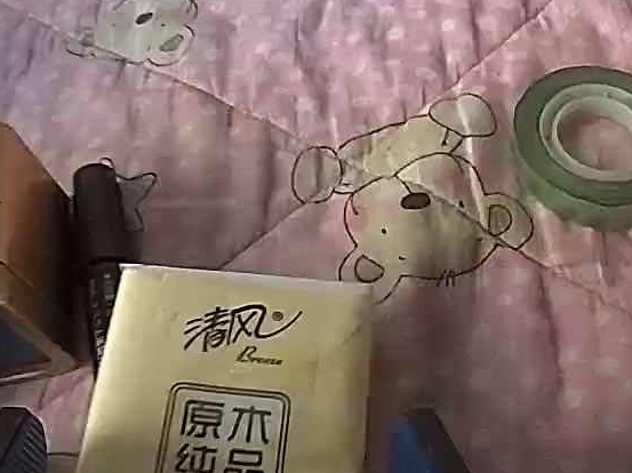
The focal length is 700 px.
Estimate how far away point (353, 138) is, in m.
0.192
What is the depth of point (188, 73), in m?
0.223
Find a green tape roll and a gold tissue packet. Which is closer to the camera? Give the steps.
Green tape roll: pixel (600, 199), depth ≈ 15.4 cm
Gold tissue packet: pixel (218, 472), depth ≈ 12.2 cm
Compare the depths: 12.2 < 15.4
Closer: gold tissue packet
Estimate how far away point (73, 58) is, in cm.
24.4
